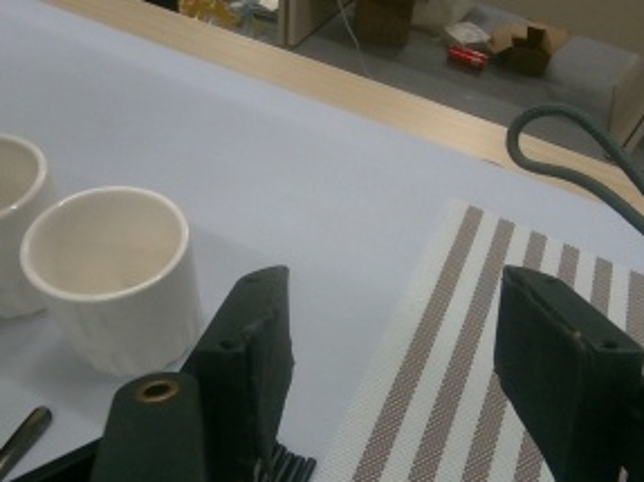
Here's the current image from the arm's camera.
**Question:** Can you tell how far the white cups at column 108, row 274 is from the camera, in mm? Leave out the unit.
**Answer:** 240

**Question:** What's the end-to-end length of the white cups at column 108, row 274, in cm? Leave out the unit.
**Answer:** 8.3

